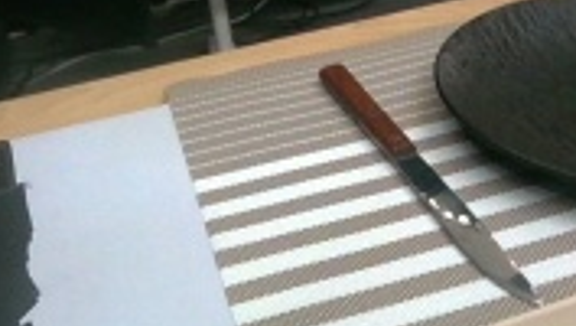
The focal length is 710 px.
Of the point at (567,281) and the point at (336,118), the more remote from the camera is the point at (336,118).
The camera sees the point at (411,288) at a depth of 28 centimetres.
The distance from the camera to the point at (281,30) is 199 centimetres.
